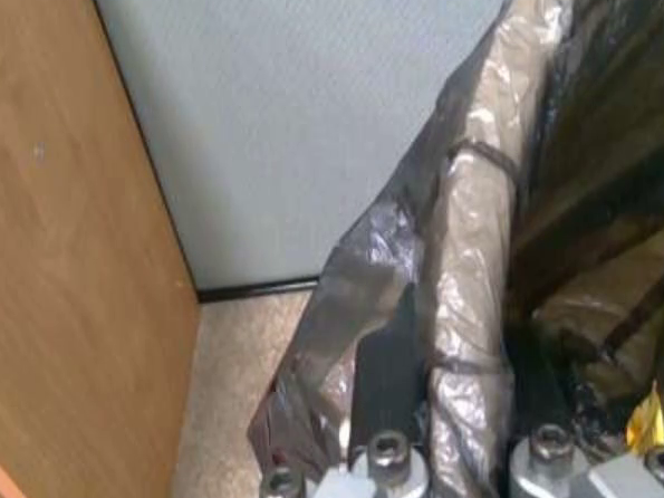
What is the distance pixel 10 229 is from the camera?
15.11 inches

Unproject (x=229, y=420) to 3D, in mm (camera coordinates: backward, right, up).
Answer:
(-602, -109, -139)

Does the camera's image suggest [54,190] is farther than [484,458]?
Yes

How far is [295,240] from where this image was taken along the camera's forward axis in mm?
642

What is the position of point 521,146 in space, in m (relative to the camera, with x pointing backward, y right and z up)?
(-0.115, 0.041, 0.016)

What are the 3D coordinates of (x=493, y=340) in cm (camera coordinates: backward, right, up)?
(-10.5, 3.2, -1.3)

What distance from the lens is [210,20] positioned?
509mm

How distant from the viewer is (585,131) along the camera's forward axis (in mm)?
163

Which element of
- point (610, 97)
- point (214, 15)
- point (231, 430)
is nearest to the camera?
point (610, 97)

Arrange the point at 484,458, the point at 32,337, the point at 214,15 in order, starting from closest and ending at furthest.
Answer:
the point at 484,458
the point at 32,337
the point at 214,15

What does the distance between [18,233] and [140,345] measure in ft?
0.55

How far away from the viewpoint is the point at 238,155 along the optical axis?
1.917 feet

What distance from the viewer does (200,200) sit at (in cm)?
61.7

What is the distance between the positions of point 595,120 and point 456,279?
0.08 meters

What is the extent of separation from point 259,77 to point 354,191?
0.441 ft

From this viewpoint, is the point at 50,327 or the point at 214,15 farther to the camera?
the point at 214,15

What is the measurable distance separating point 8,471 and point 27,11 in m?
0.24

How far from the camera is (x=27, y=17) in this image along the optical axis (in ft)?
1.39

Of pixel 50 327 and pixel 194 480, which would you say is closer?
pixel 50 327

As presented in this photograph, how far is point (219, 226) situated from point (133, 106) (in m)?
0.13

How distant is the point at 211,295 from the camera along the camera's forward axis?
693 mm

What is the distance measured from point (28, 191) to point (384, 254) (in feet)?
1.08

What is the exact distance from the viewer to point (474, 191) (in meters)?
0.11
